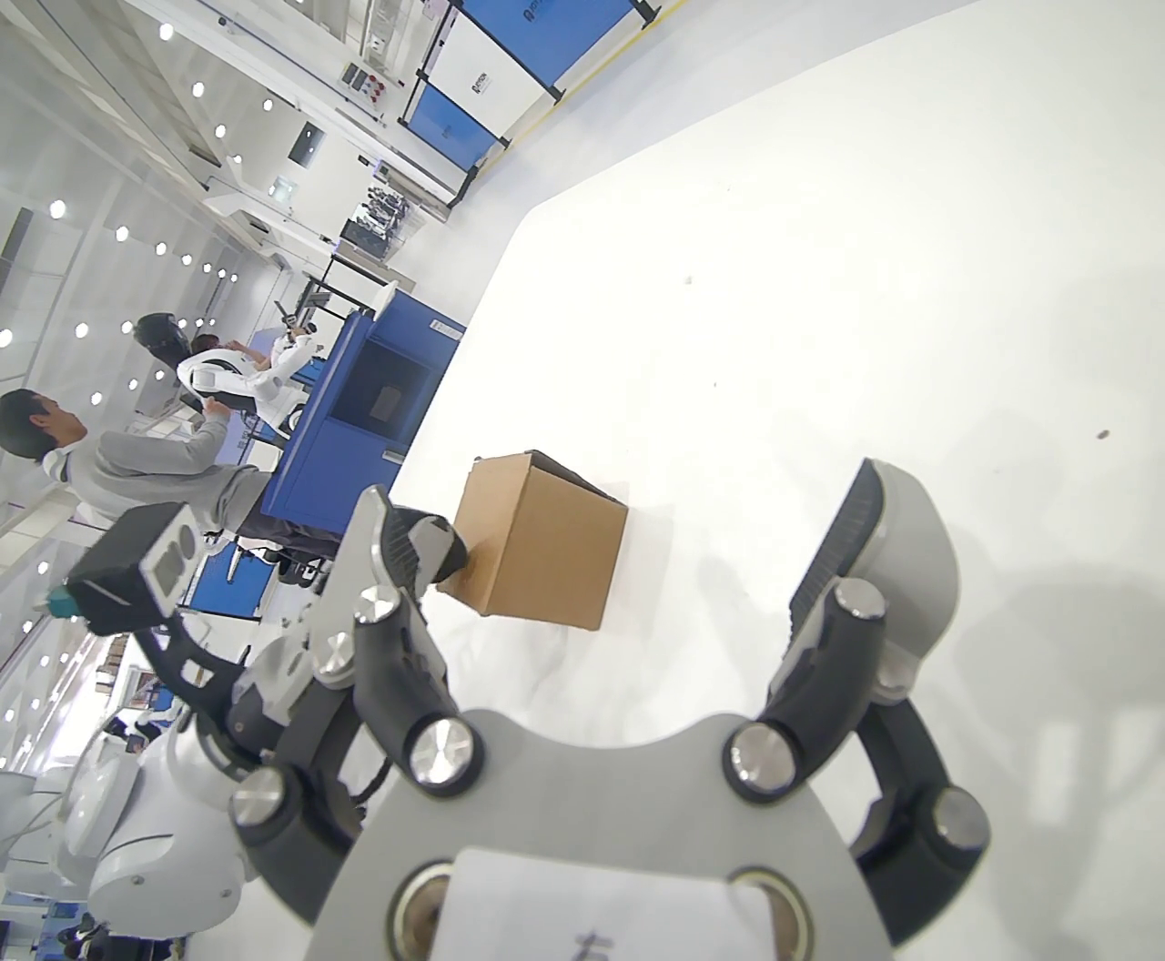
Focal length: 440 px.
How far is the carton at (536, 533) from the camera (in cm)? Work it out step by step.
Actual size ≈ 8.9 cm
Endpoints: (517, 617), (554, 461)
Apparent size = √((554 − 517)² + (617 − 461)²) = 160 px
Distance = focal length × actual size / apparent size = 440 × 8.9 / 160 = 24.5 cm
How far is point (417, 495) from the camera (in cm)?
60.1
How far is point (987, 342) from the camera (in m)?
0.173
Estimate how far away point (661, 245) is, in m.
0.376
